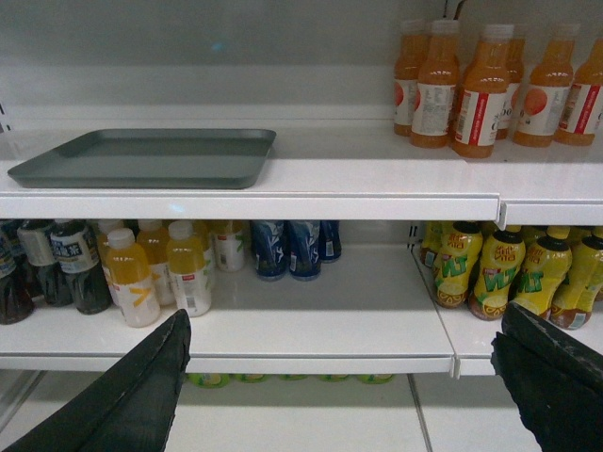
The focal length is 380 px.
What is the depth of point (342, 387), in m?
0.89
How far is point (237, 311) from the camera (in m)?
0.74
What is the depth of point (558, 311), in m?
0.69
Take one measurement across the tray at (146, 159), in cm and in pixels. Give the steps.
Real size ≈ 35.4 cm
Edges: (32, 159), (265, 159)
Apparent size = 265 − 32 = 233 px
